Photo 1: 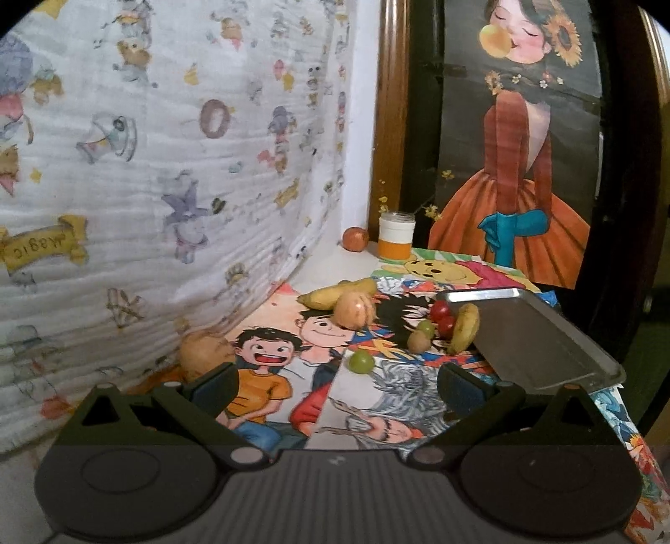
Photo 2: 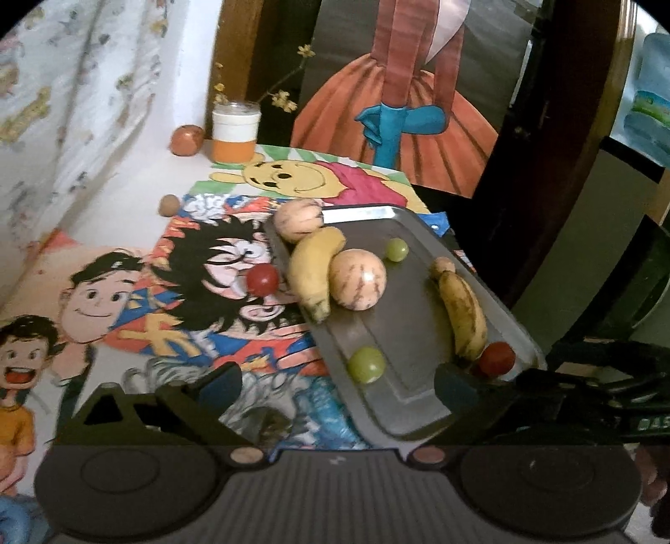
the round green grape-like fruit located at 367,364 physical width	2.8 centimeters
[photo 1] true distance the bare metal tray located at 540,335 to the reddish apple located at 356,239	47.2 centimeters
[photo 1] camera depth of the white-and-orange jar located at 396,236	68.5 centimeters
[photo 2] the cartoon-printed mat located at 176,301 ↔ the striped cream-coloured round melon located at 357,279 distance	15.2 centimeters
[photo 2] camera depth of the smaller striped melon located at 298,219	30.4 centimeters
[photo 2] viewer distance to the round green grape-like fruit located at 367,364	21.2 centimeters
